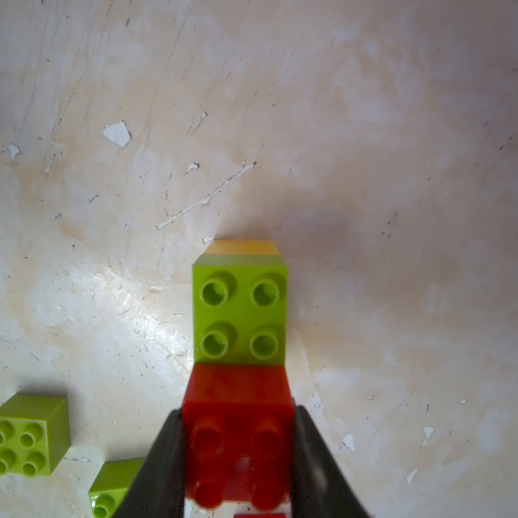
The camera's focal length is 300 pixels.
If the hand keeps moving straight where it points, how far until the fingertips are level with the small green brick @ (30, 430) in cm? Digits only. 3.6
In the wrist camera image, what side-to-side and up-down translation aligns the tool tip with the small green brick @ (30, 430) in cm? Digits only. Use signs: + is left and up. 10.6, -5.7
